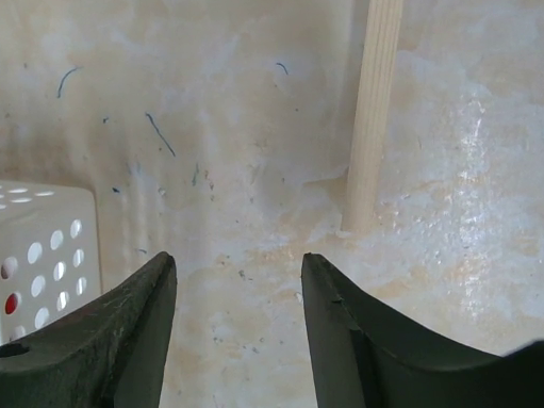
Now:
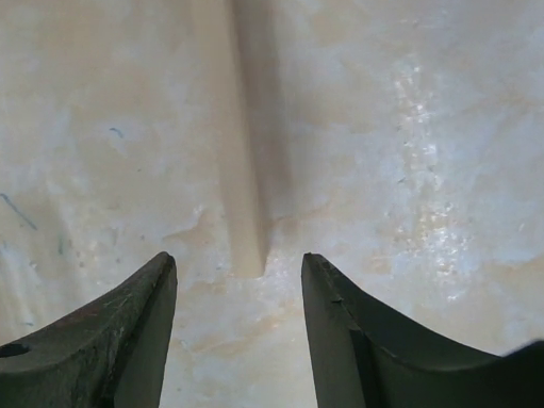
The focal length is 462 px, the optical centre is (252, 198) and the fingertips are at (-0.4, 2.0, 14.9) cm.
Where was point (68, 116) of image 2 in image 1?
[236, 44]
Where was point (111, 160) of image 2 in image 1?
[269, 95]
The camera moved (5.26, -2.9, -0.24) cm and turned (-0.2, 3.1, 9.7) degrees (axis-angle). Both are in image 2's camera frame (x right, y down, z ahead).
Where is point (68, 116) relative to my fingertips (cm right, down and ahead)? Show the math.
Same point in image 1: (236, 44)
Lens distortion: small
Without the rotation = (236, 44) rotated by (0.2, -3.1, -9.7) degrees = (185, 49)
Shift in x = 185 - 68 = 117 px
Pixels from centre = 185 - 252 = -67 px
Depth = (focal length * move right - pixels from centre * move ahead) / shift = (462 * 5.26 - (-67) * (-0.24)) / 117 = (2430.12 - 16.08) / 117 = 2414.04 / 117 = 20.6 cm
Right of the camera = (x - centre x) * depth / focal length = (68 - 252) * 20.6 / 462 = -8.2 cm
Down from the camera = (y - centre y) * depth / focal length = (116 - 198) * 20.6 / 462 = -3.7 cm
Offset = (right, down, depth) - fingertips = (-8.2, -3.7, 20.6) - (-0.4, 2.0, 14.9) = (-7.8, -5.7, 5.7) cm
Between the fingers? no
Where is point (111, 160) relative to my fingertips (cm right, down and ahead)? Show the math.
Same point in image 1: (269, 95)
Lens distortion: small
Without the rotation = (269, 95) rotated by (0.2, -3.1, -9.7) degrees = (226, 94)
Shift in x = 226 - 111 = 115 px
Pixels from centre = 226 - 252 = -26 px
Depth = (focal length * move right - pixels from centre * move ahead) / shift = (462 * 5.26 - (-26) * (-0.24)) / 115 = (2430.12 - 6.24) / 115 = 2423.88 / 115 = 21.1 cm
Right of the camera = (x - centre x) * depth / focal length = (111 - 252) * 21.1 / 462 = -6.4 cm
Down from the camera = (y - centre y) * depth / focal length = (160 - 198) * 21.1 / 462 = -1.7 cm
Offset = (right, down, depth) - fingertips = (-6.4, -1.7, 21.1) - (-0.4, 2.0, 14.9) = (-6.0, -3.7, 6.2) cm
Between the fingers? no
